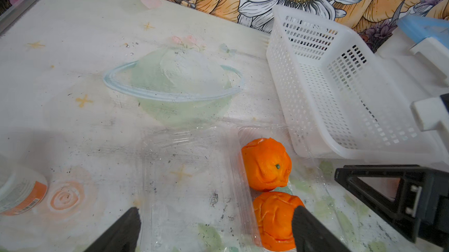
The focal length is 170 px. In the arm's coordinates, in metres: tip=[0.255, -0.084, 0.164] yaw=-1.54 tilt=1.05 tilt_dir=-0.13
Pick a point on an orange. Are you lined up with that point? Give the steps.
Orange: pixel (266, 157)
Spot straight below the gripper: (185, 227)
Gap right in the picture: about 0.098 m
Gap up in the picture: about 0.078 m
Picture right, in the arm's axes = (cos(yaw), sin(yaw)) = (cos(-1.54), sin(-1.54)) = (0.031, -1.000)
Picture up, in the arm's axes = (-sin(yaw), cos(yaw)) = (1.000, 0.031)
Move = gap right * picture right + gap up * picture up = 0.098 * (0.031, -1.000) + 0.078 * (1.000, 0.031) = (0.081, -0.096) m
New position = tip + move = (0.255, -0.084) + (0.081, -0.096) = (0.336, -0.180) m
Length of the move = sqrt(0.081^2 + (-0.096)^2) = 0.126 m
Lined up (within 0.02 m)? 0.126 >= 0.02, so no
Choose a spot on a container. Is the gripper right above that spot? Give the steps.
Container: pixel (15, 192)
Spot straight below the gripper: (185, 227)
Gap right in the picture: about -0.160 m
Gap up in the picture: about 0.023 m
Picture right, in the arm's axes = (cos(yaw), sin(yaw)) = (cos(-1.54), sin(-1.54)) = (0.031, -1.000)
Picture up, in the arm's axes = (-sin(yaw), cos(yaw)) = (1.000, 0.031)
Move = gap right * picture right + gap up * picture up = -0.160 * (0.031, -1.000) + 0.023 * (1.000, 0.031) = (0.018, 0.161) m
New position = tip + move = (0.255, -0.084) + (0.018, 0.161) = (0.273, 0.077) m
Length of the move = sqrt(0.018^2 + 0.161^2) = 0.162 m
Lined up (within 0.02 m)? 0.162 >= 0.02, so no
